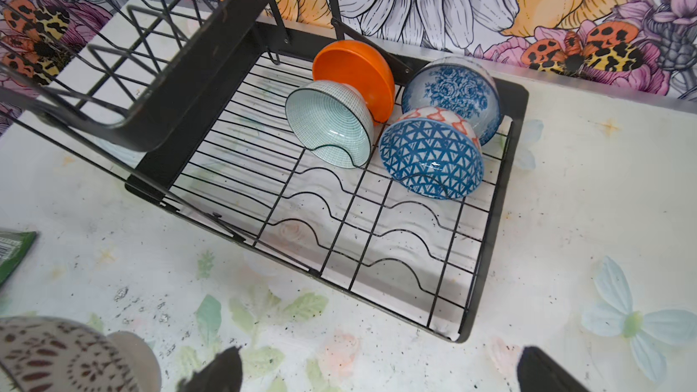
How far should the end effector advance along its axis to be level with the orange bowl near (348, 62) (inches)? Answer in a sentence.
Along the gripper's pointing direction, the orange bowl near (348, 62) lies ahead of the fingertips by 12.3 inches.
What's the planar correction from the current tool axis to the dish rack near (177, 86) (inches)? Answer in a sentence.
The in-plane displacement from the gripper axis to the dish rack near (177, 86) amounts to 3.7 inches left and 2.9 inches up.
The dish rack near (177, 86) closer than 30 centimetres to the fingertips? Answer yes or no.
yes
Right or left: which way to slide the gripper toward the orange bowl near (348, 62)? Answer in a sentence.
For alignment with the orange bowl near (348, 62), the direction of travel is left.
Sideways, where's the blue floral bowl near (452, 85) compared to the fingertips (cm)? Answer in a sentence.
Relative to the jaws, the side-to-side position of the blue floral bowl near (452, 85) is 9.5 centimetres right.
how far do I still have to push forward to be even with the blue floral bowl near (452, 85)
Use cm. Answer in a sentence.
Looking down the gripper's axis, the fingertips are behind the blue floral bowl near (452, 85) by 31.8 centimetres.
